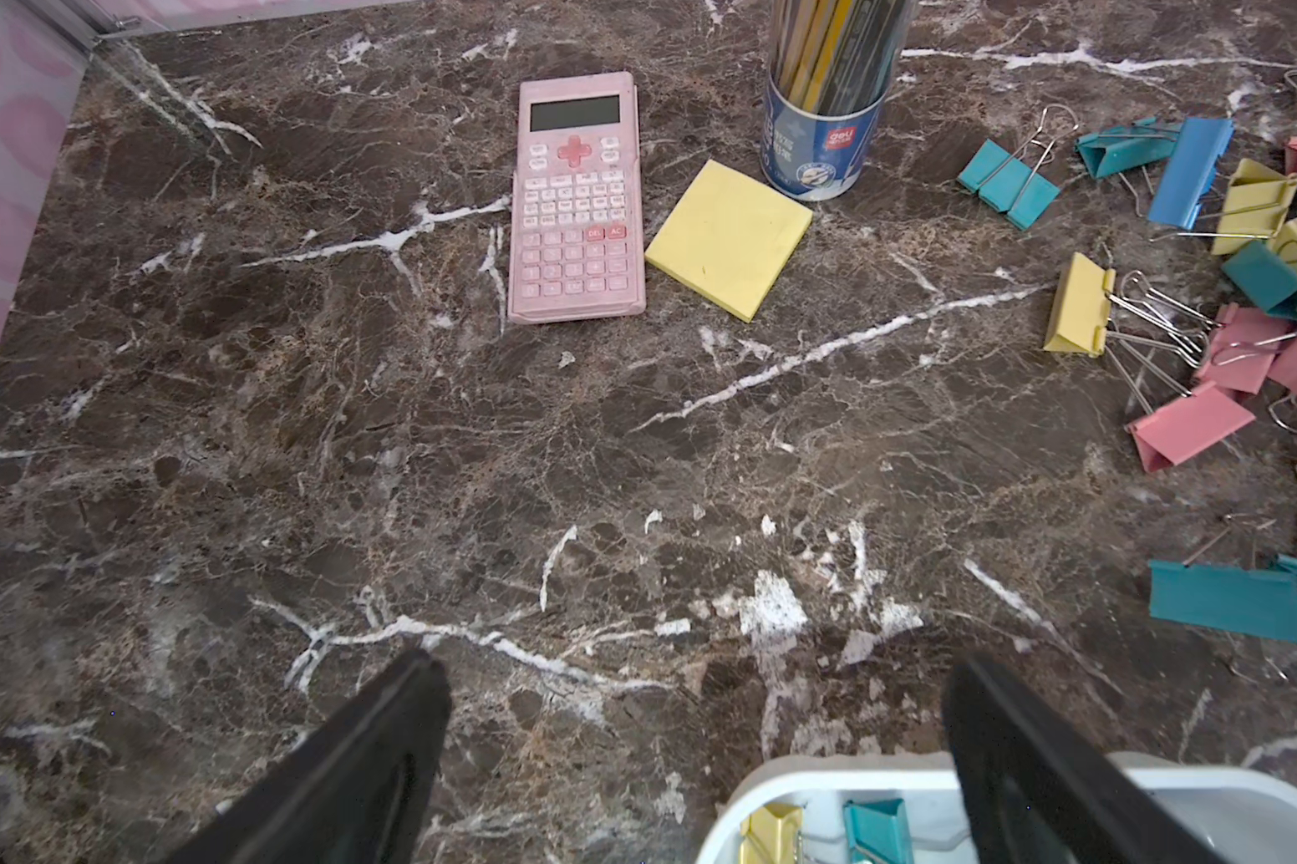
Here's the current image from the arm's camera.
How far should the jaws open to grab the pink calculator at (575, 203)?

8.1 cm

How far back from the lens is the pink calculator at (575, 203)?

34.8 cm

